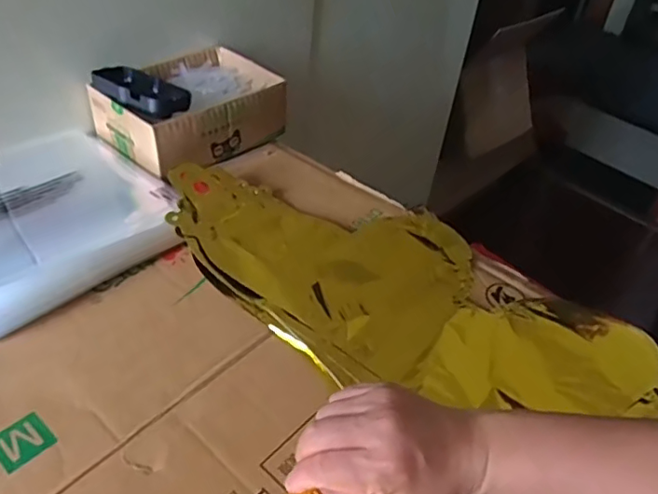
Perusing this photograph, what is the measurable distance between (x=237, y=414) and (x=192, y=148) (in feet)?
1.031

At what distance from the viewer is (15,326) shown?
18.10 inches

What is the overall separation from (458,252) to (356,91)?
132.0 centimetres

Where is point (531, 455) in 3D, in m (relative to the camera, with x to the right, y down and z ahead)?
(0.122, 0.126, 0.347)

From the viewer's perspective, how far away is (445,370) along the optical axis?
1.527ft

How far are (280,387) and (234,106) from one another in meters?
0.335

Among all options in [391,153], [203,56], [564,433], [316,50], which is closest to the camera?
[564,433]

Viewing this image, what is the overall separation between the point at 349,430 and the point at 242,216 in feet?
0.899

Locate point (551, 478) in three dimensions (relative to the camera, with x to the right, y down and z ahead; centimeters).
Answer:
(13.2, 13.8, 34.3)

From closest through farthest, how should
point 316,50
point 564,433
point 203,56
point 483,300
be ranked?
point 564,433, point 483,300, point 203,56, point 316,50

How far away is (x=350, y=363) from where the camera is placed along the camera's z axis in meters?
0.450

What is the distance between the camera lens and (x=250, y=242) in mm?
536

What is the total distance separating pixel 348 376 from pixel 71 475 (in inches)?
7.89

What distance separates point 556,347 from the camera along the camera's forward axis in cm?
50.1

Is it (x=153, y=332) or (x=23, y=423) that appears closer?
(x=23, y=423)

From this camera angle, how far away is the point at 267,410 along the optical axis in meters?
0.417

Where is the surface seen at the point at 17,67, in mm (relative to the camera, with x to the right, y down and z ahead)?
(-379, -218, 699)

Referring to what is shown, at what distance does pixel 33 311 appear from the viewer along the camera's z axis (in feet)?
1.544

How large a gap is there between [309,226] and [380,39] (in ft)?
4.080

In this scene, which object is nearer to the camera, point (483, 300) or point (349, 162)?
point (483, 300)

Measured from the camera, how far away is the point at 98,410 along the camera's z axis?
0.407 m

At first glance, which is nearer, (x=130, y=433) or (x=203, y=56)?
(x=130, y=433)

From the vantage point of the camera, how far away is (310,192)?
631 millimetres
